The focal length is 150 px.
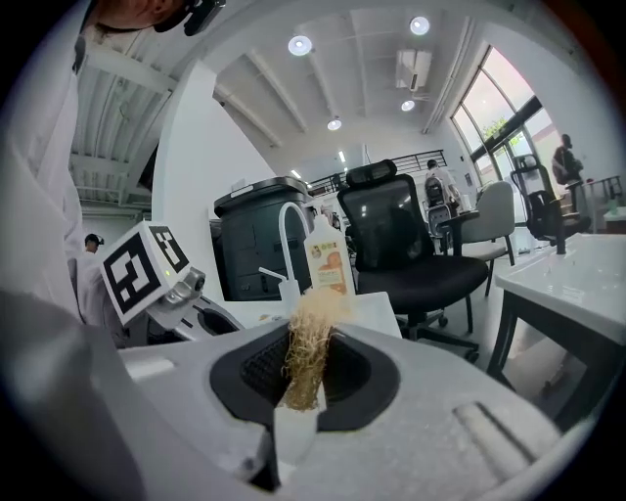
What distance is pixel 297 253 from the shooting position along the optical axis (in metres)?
0.68

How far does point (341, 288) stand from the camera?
1.085 feet

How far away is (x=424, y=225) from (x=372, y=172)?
1.653 ft

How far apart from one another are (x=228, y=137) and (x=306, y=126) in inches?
147.26

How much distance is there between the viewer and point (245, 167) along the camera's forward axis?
242.2 cm

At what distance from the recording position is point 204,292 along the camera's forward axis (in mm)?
585

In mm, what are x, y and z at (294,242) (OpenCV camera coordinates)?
(-74, -19, 680)

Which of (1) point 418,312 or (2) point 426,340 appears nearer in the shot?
(1) point 418,312

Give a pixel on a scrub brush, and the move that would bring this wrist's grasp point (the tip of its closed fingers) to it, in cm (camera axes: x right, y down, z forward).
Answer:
(311, 337), offset (0.7, 0.1, -2.6)

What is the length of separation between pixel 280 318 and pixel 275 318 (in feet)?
0.07

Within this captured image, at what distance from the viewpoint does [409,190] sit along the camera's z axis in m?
0.82

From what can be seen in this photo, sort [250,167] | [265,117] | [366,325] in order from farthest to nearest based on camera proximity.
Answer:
[265,117] → [250,167] → [366,325]

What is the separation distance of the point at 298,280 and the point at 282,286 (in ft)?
0.88

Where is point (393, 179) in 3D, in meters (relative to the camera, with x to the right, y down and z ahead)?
(0.562, -0.453, 0.876)

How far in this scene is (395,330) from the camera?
22.2 cm

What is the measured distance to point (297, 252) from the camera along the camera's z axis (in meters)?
0.68

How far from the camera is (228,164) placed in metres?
2.04

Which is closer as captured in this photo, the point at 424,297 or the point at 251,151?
the point at 424,297
